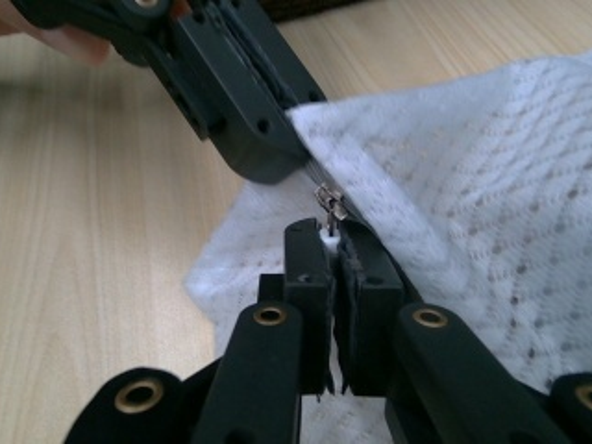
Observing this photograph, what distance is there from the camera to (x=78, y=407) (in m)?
0.133

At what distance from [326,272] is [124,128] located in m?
0.167

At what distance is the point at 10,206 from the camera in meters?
0.183

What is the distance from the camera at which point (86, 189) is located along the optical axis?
184mm

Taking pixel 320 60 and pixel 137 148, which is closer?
pixel 137 148

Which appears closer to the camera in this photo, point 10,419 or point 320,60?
point 10,419

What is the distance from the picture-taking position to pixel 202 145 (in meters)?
0.191

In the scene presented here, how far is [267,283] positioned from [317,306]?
15 mm

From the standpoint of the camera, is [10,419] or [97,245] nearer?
[10,419]

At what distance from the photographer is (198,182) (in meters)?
0.179

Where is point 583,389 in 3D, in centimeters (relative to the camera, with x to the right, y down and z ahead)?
(3.9, 2.2, 5.4)

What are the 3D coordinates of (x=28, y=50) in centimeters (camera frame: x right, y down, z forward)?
(-17.2, -11.0, 25.3)

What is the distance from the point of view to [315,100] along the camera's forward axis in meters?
0.101

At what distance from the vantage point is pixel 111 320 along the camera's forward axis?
0.148 m

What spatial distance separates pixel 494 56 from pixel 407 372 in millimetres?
193

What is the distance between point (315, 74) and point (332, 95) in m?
0.018

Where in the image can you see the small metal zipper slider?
[330,202]

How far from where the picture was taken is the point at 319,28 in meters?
0.231
